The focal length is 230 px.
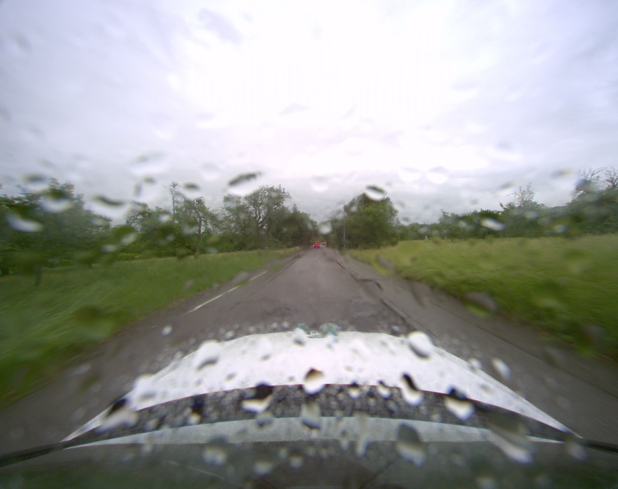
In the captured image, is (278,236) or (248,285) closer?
(248,285)

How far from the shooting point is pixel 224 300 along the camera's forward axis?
6.60 m

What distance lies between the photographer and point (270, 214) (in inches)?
1194

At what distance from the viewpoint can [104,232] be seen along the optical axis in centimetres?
986

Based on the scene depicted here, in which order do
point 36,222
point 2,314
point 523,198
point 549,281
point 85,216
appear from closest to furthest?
point 549,281
point 2,314
point 36,222
point 85,216
point 523,198

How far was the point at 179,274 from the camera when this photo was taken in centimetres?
910

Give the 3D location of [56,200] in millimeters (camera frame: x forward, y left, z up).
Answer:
(8022, 8910, 1455)

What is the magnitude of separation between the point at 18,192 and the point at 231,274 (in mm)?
7647

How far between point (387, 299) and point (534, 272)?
2.89 metres

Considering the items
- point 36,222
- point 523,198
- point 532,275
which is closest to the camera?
point 532,275

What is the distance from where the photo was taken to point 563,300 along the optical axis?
12.0 feet

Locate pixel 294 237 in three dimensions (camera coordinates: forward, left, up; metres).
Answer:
(60.94, 5.09, 1.47)

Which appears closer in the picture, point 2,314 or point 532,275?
point 532,275

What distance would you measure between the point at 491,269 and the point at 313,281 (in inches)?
248

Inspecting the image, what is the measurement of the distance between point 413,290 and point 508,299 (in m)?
2.46

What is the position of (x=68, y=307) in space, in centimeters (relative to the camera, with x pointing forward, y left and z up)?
(521, 553, -144)

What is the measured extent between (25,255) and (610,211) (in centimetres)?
3799

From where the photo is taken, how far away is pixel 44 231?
7.30 metres

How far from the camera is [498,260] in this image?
5083 millimetres

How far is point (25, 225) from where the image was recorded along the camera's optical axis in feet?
23.1

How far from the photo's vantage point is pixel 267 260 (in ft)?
66.5

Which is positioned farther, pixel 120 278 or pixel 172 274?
pixel 172 274

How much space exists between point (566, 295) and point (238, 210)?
3206 centimetres
